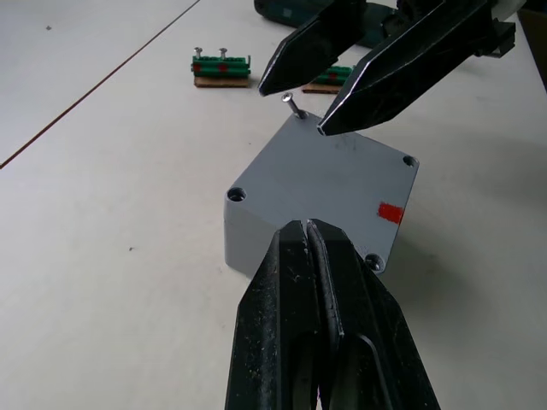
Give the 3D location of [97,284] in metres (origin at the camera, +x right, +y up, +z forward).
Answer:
(-0.088, -0.039, 0.167)

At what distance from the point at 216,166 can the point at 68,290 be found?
111mm

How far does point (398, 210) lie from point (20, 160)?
0.222 meters

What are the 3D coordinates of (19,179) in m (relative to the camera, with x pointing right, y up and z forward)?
(-0.152, 0.015, 0.198)

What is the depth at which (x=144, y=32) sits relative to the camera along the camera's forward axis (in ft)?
1.034

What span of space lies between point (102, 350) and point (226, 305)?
2.31 inches

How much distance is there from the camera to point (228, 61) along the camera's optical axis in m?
0.272

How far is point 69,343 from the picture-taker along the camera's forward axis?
149mm

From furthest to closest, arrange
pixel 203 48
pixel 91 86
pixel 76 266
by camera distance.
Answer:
pixel 203 48
pixel 91 86
pixel 76 266

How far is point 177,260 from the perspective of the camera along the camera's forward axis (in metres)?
0.180

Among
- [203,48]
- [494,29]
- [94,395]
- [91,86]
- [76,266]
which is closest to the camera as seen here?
[494,29]

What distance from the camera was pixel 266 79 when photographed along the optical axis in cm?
17.9

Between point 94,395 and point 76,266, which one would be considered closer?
point 94,395

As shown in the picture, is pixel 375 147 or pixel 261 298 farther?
pixel 375 147

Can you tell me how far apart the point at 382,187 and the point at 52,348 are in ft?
0.532

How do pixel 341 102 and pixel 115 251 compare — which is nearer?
pixel 341 102

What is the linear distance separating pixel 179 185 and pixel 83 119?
0.306ft

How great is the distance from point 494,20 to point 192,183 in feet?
0.553

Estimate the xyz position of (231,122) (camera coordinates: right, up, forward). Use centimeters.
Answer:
(-3.2, 6.2, 25.3)

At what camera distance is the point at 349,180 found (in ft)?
0.489

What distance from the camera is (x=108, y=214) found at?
0.192m

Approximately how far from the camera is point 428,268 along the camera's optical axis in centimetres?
19.3

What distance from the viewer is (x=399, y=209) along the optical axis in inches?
5.66
